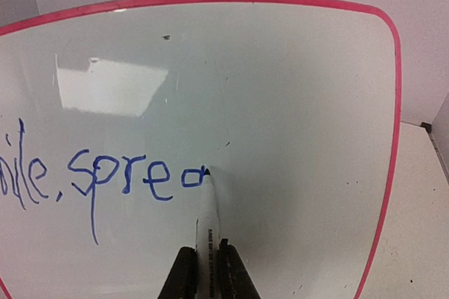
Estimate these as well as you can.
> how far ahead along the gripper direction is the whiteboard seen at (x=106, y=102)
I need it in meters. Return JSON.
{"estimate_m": 0.068}
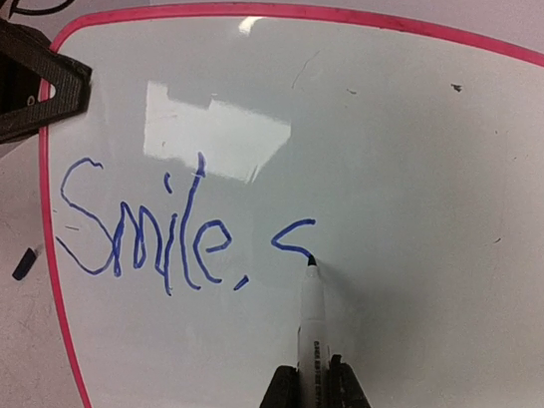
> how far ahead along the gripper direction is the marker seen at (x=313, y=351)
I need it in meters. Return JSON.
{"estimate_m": 0.007}
